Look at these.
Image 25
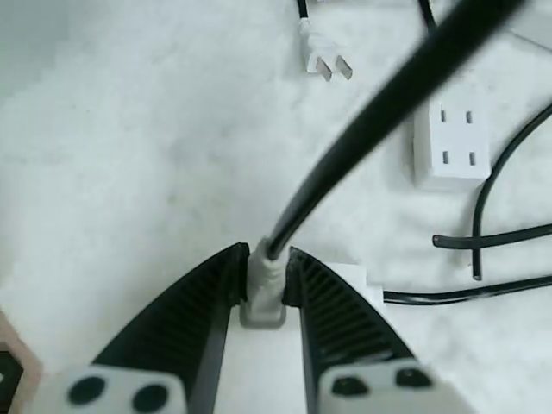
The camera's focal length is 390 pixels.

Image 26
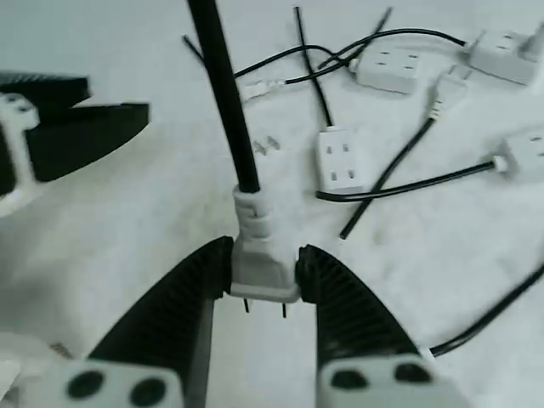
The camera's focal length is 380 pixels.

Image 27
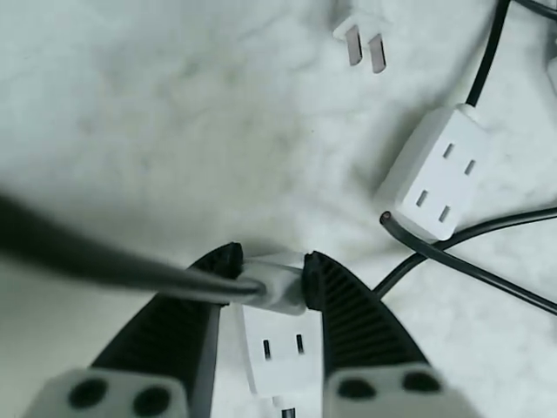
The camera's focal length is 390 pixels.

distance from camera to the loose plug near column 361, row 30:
7.0 inches
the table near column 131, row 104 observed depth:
6.2 inches
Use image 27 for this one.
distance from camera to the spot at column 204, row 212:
6.3 inches
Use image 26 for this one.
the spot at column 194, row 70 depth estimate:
15.2 inches
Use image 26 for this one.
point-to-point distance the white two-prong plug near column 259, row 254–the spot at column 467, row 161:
8.4 inches
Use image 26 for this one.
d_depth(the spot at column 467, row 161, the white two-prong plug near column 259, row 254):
5.9 inches
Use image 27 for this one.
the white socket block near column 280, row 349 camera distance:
6.0 inches
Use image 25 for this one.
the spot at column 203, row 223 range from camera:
8.0 inches
